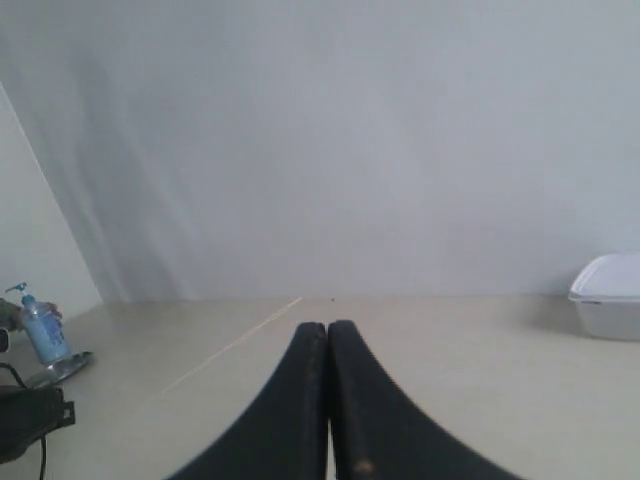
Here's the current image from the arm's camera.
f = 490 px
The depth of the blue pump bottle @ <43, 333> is 102.4cm.
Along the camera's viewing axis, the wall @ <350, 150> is 88.9cm out.
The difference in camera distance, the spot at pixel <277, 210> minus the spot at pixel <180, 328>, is -17.3cm.
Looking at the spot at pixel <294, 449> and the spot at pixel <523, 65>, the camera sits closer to the spot at pixel <294, 449>.
